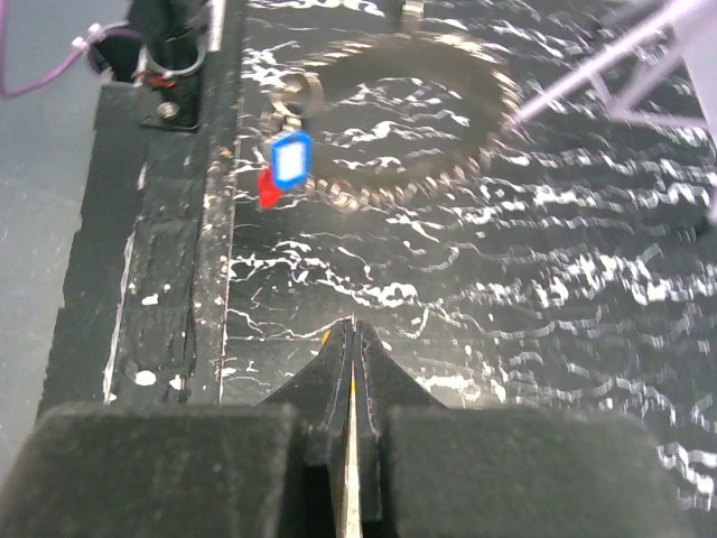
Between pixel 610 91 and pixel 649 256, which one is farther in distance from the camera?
pixel 610 91

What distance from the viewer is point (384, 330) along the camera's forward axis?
1.533ft

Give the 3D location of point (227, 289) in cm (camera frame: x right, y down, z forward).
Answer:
(-13.5, 1.7, 45.3)

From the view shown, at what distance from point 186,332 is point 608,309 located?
0.48m

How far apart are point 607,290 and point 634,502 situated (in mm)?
584

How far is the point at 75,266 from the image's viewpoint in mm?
430

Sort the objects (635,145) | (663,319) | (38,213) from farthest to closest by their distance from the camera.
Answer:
(635,145), (663,319), (38,213)

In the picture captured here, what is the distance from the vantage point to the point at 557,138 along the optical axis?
0.61 metres

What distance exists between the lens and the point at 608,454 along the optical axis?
31 millimetres

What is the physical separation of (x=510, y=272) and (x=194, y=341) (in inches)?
14.13

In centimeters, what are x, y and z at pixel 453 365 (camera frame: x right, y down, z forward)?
(10.0, 9.8, 46.7)

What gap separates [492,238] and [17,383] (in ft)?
1.67

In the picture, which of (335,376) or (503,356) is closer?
(335,376)

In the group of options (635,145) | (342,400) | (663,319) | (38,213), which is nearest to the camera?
(342,400)

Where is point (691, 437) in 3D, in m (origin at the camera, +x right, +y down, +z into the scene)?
(0.376, 0.185, 0.490)

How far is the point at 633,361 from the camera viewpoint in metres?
0.51

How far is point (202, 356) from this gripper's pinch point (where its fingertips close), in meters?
0.32

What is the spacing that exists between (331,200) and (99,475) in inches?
19.32

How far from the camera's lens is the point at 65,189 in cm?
45.6

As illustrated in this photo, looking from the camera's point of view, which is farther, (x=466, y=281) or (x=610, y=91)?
(x=610, y=91)

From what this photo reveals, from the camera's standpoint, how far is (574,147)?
1.994ft

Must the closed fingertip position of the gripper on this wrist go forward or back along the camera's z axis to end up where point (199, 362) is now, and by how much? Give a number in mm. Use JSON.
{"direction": "forward", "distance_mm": 277}

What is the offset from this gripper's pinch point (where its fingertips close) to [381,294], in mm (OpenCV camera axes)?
(26, 3, 332)

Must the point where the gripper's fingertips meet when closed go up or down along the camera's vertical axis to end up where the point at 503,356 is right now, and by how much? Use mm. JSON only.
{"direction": "down", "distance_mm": 72}

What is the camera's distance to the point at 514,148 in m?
0.59

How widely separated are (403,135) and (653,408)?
436 millimetres

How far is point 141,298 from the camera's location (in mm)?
435
